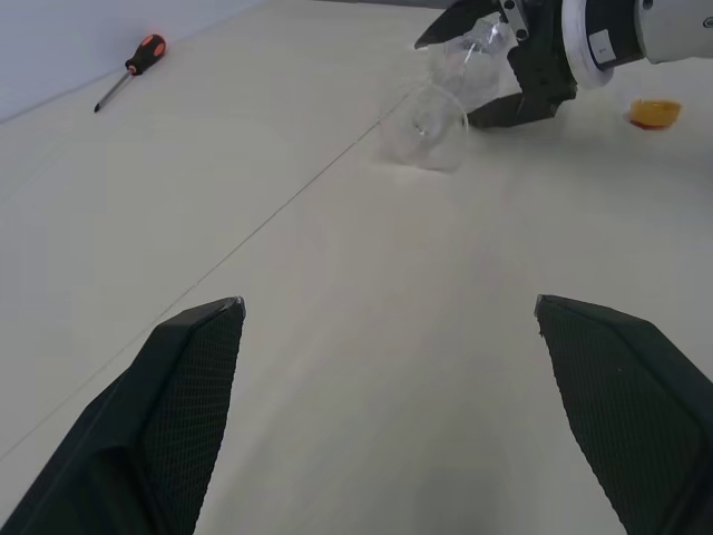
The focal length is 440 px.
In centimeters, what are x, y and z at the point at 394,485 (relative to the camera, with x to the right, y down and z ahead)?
(1.5, 8.7, 17.6)

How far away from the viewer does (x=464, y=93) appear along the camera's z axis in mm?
344

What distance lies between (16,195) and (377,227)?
1.011 feet

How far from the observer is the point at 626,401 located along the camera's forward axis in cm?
7.1

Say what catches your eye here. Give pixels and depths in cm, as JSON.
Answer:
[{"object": "orange cap", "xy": [654, 112], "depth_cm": 34.9}]

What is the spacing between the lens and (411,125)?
371mm

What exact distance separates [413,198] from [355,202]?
0.135ft

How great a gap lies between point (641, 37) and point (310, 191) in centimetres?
22.8

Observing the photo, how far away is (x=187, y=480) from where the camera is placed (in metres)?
0.069

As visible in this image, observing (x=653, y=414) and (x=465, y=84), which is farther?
(x=465, y=84)

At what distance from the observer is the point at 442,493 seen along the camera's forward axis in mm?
171

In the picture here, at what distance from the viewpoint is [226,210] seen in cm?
31.8

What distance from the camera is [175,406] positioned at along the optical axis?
0.066 metres

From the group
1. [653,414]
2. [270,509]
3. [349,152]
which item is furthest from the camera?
[349,152]

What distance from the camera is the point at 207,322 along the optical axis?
0.265 feet

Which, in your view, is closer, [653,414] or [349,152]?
[653,414]

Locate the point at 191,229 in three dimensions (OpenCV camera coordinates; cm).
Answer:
(-11.6, -2.8, 30.6)

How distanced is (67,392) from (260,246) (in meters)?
0.133
